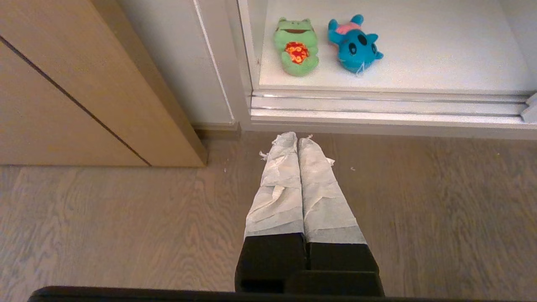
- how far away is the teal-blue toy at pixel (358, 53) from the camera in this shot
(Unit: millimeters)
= 717
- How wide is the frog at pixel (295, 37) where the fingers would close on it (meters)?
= 0.117
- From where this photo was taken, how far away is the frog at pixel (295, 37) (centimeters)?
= 75.3
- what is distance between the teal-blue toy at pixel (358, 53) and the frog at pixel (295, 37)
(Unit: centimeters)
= 17.8
